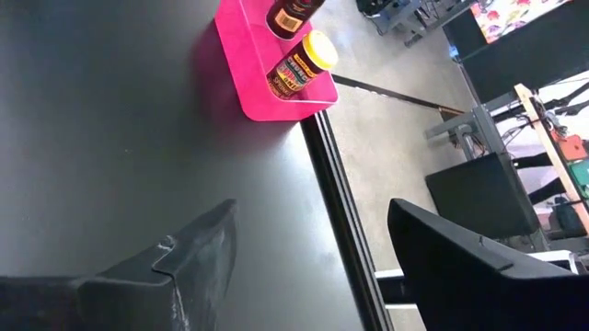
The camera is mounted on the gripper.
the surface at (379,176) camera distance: 2.1 m
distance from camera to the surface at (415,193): 2.3 m
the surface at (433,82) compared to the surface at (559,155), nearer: The surface at (559,155)
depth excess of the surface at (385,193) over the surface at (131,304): 2.0 m
